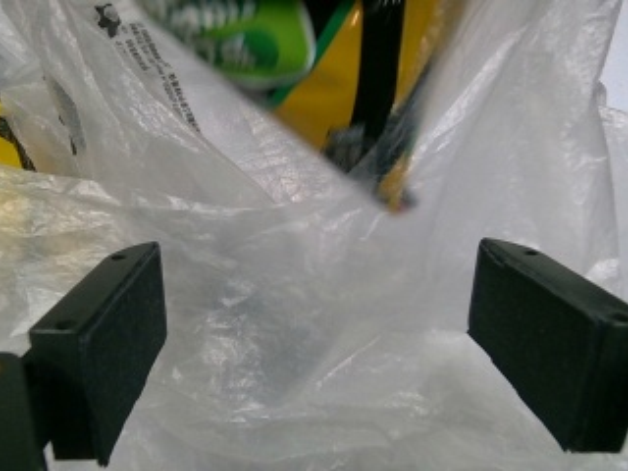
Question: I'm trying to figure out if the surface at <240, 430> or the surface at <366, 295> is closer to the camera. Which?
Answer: surface at <240, 430>

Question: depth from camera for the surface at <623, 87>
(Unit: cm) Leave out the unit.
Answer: 25.8

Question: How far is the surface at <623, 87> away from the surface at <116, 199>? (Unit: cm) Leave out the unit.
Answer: 28.1

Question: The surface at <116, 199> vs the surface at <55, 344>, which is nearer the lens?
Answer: surface at <55, 344>

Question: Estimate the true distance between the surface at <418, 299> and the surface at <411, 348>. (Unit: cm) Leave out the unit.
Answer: 2.1

